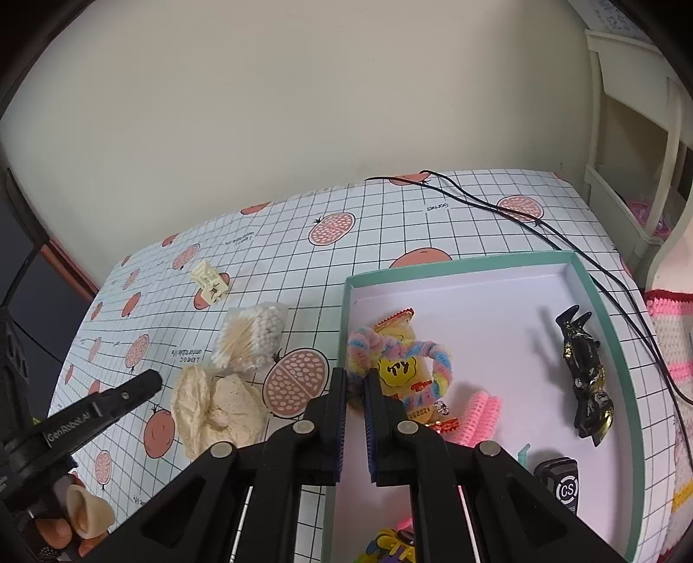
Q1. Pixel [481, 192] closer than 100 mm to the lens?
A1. No.

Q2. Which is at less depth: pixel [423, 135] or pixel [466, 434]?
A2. Pixel [466, 434].

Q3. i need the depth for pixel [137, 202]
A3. Approximately 536 mm.

